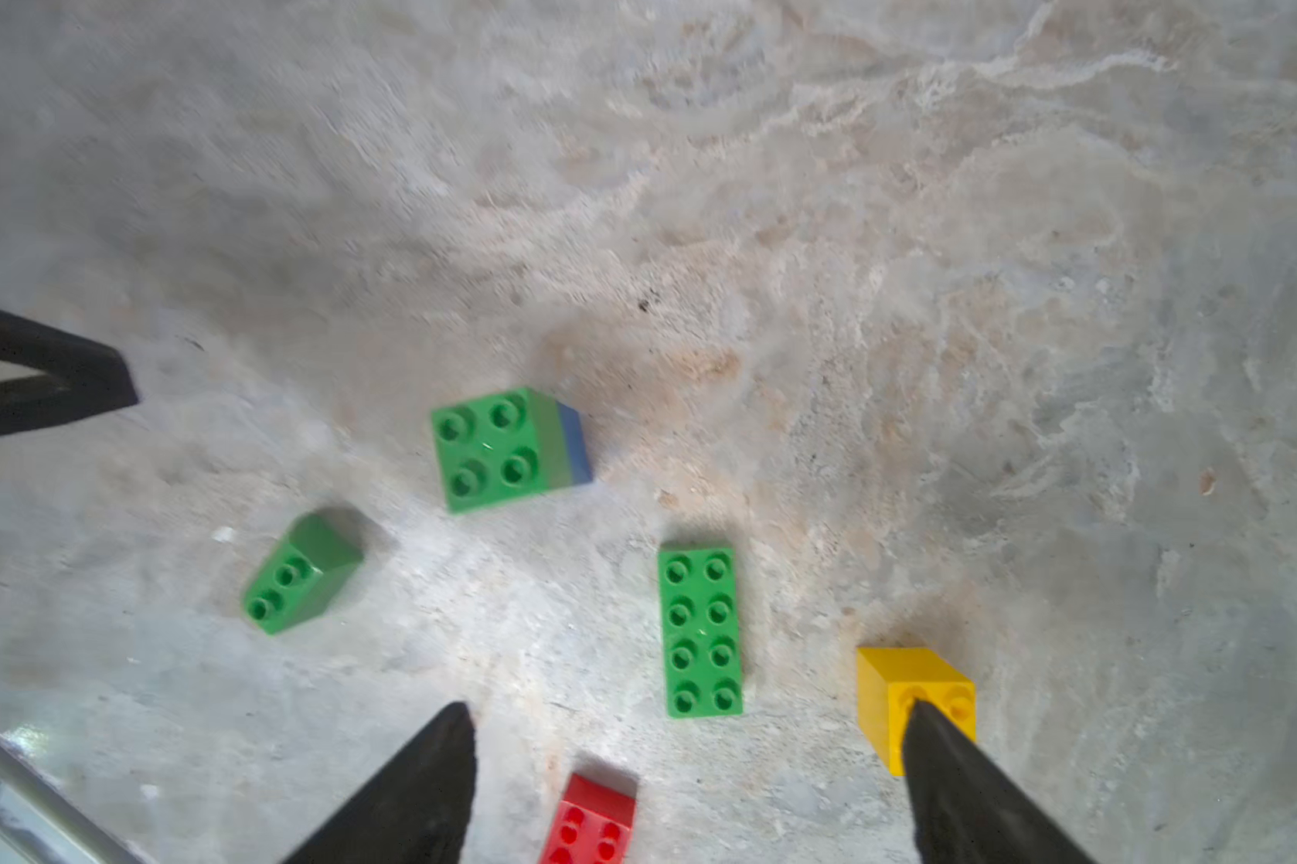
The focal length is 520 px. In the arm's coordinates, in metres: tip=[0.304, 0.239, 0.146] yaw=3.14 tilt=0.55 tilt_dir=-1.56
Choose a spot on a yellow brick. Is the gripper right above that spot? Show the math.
Yellow brick: at (901, 675)
Spot straight below the gripper: (686, 587)
Error right in the picture ≈ 0.085 m
Error up in the picture ≈ -0.029 m
Picture right, in the arm's axes = (cos(yaw), sin(yaw)) = (cos(3.14), sin(3.14)) = (-1.000, 0.002)
Picture up, in the arm's axes = (-sin(yaw), cos(yaw)) = (-0.002, -1.000)
Move = error right × picture right + error up × picture up = 0.085 × (-1.000, 0.002) + (-0.029) × (-0.002, -1.000) = (-0.085, 0.029) m
Goal = tip + move = (0.304, 0.239) + (-0.085, 0.029) = (0.219, 0.268) m
Length of the move = √((-0.085)² + 0.029²) = 0.090 m
Lined up (within 0.02 m)? 0.090 ≥ 0.02, so no
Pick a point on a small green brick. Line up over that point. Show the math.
Small green brick: at (314, 559)
Spot straight below the gripper: (686, 587)
Error right in the picture ≈ -0.153 m
Error up in the picture ≈ 0.010 m
Picture right, in the arm's axes = (cos(yaw), sin(yaw)) = (cos(3.14), sin(3.14)) = (-1.000, 0.002)
Picture up, in the arm's axes = (-sin(yaw), cos(yaw)) = (-0.002, -1.000)
Move = error right × picture right + error up × picture up = -0.153 × (-1.000, 0.002) + 0.010 × (-0.002, -1.000) = (0.153, -0.010) m
Goal = tip + move = (0.304, 0.239) + (0.153, -0.010) = (0.457, 0.229) m
Length of the move = √(0.153² + (-0.010)²) = 0.153 m
Lined up before the move (within 0.02 m)? 0.153 ≥ 0.02, so no
